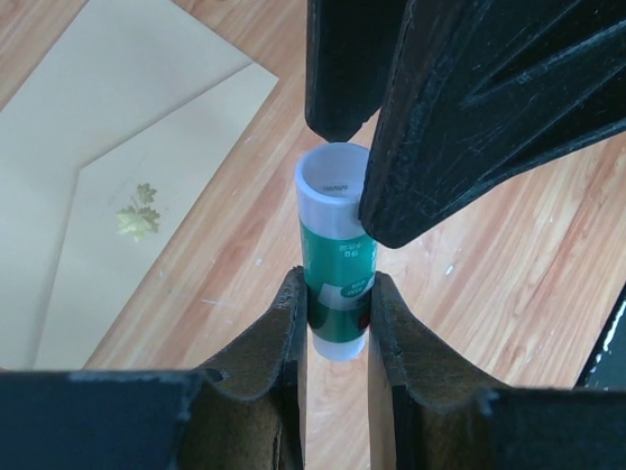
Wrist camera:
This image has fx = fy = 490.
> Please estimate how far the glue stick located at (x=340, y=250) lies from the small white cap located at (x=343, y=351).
1.9 inches
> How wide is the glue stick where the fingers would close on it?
0.7 inches
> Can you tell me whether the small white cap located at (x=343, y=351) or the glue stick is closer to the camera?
the glue stick
